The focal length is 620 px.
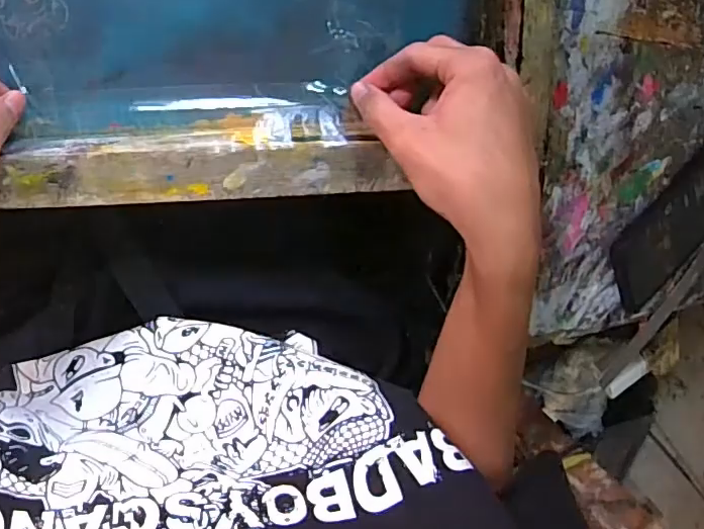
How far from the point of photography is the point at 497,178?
1.000 feet

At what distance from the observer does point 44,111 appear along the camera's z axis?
31.4cm

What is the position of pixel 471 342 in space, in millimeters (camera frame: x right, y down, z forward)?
(72, 45, 358)

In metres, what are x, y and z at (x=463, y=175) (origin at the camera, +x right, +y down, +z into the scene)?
(0.057, -0.041, 0.305)

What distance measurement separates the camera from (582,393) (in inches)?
28.16

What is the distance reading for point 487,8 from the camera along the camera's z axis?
382mm

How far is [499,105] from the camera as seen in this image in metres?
0.308

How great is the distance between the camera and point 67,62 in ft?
1.023

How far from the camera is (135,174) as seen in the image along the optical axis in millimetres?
320

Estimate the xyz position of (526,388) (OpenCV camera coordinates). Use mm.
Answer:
(220, 146, 725)

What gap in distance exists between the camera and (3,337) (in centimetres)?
38.0

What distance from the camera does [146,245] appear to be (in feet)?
1.269
